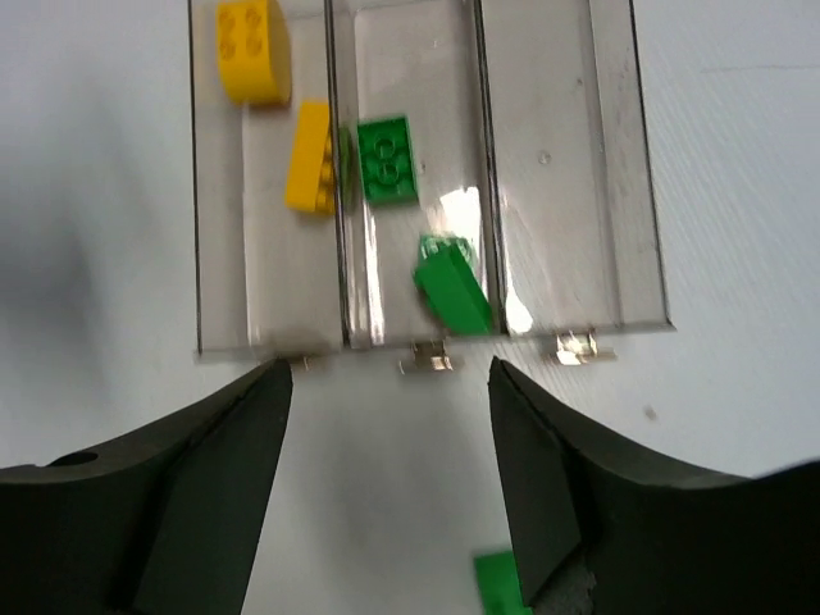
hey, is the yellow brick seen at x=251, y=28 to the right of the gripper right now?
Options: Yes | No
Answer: No
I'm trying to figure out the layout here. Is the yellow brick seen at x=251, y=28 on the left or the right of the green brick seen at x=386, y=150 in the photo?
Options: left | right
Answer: left
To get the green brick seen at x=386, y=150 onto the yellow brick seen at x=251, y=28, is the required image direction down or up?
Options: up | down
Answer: up
